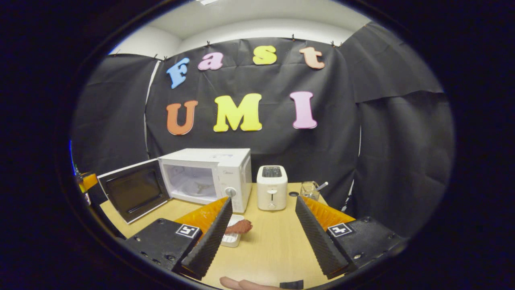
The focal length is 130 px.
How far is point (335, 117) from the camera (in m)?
0.788
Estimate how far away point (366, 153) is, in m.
0.645
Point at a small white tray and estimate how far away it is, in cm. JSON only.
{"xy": [232, 237], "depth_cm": 27.8}
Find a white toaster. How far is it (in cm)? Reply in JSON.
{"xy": [271, 187], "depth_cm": 47.4}
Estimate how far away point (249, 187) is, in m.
0.622
